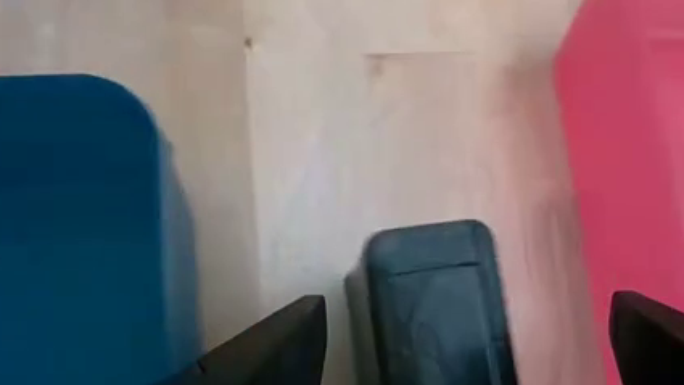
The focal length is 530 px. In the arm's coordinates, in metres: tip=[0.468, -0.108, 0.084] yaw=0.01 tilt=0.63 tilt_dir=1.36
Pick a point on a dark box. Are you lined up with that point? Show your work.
Dark box: pixel (438, 345)
Spot straight below the gripper: (458, 320)
Offset right in the image ≈ -0.005 m
Offset up in the image ≈ -0.005 m
Image right, in the arm's axes = (cos(yaw), sin(yaw)) = (cos(0.01), sin(0.01)) = (1.000, 0.010)
Image up, in the arm's axes = (-sin(yaw), cos(yaw)) = (-0.010, 1.000)
Move = offset right × image right + offset up × image up = -0.005 × (1.000, 0.010) + (-0.005) × (-0.010, 1.000) = (-0.005, -0.005) m
Target = tip + move = (0.468, -0.108) + (-0.005, -0.005) = (0.463, -0.113) m
Distance to move = √((-0.005)² + (-0.005)²) = 0.007 m
Lined up (within 0.02 m)? 0.007 < 0.02, so yes
